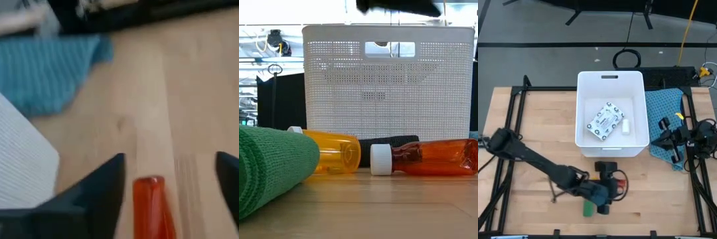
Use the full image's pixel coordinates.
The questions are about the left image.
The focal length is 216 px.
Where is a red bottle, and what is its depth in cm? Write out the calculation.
Position in the image: (150, 206)
Endpoints: (133, 207), (168, 207)
Apparent size = 168 − 133 = 35 px
Real size ≈ 3.7 cm
Distance from the camera = focal length × real size ÷ apparent size = 216 × 3.7 ÷ 35 = 22.8 cm
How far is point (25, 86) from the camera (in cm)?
37.9
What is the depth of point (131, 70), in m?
0.364
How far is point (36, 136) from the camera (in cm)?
25.1
